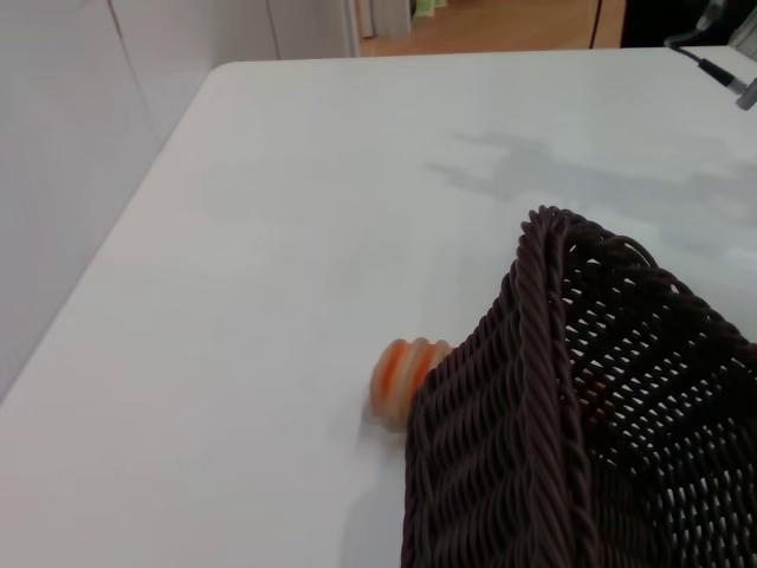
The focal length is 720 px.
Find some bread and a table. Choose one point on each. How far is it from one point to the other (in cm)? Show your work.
Bread: pixel (401, 376), depth ~ 46.6 cm
Table: pixel (356, 178), depth ~ 71.4 cm
Offset across the image ~ 17.0 cm
Depth offset = 71.4 - 46.6 = 24.8 cm
Distance = sqrt(offset across the image**2 + depth offset**2) = sqrt(17.0**2 + 24.8**2) = 30.1 cm
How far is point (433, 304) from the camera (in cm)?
57.5
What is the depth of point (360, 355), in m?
0.543
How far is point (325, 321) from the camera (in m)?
0.573
